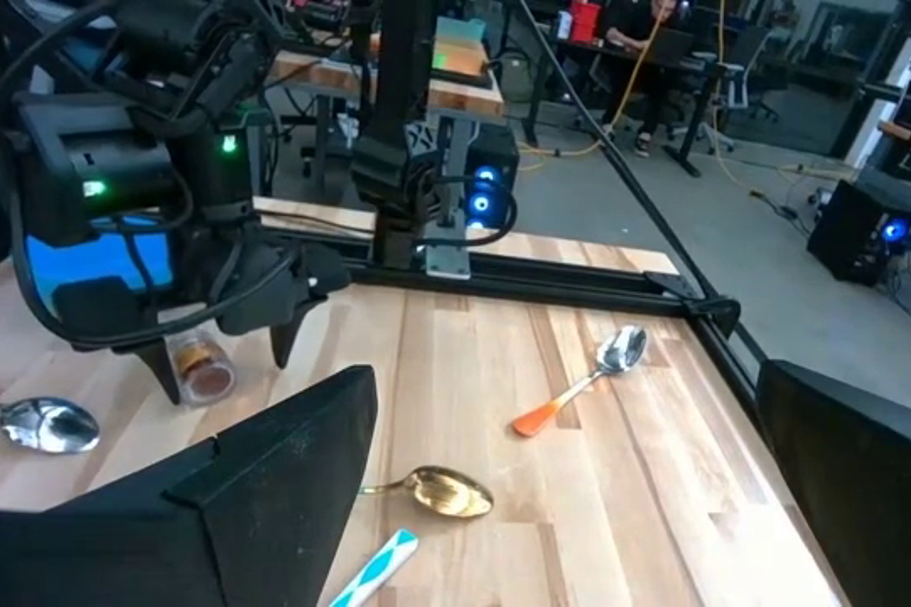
Image up/down needed from the gripper's centerline for the gold spoon at <447, 489> = down
the gold spoon at <447, 489> lateral position vs fingertips = left by 6.9 centimetres
